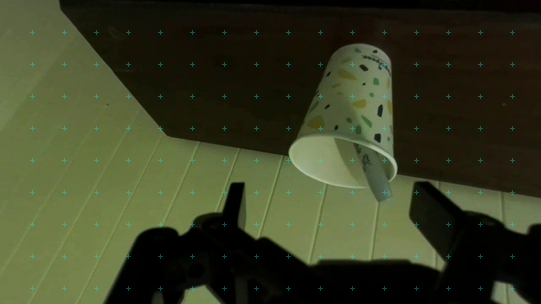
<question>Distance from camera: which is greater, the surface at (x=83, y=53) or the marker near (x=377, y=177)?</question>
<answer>surface at (x=83, y=53)</answer>
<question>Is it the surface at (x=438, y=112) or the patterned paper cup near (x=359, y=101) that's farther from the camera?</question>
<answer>surface at (x=438, y=112)</answer>
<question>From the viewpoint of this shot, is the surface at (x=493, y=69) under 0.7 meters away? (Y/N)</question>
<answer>Y</answer>
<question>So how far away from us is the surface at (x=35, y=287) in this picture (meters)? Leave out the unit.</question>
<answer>0.515</answer>
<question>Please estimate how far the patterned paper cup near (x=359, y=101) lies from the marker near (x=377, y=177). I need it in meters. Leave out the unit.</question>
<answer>0.065</answer>
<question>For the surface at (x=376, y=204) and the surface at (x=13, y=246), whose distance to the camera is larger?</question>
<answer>surface at (x=13, y=246)</answer>
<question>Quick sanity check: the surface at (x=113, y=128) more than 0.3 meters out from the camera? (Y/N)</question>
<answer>Y</answer>
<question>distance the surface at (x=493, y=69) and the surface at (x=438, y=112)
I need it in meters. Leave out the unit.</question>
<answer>0.073</answer>
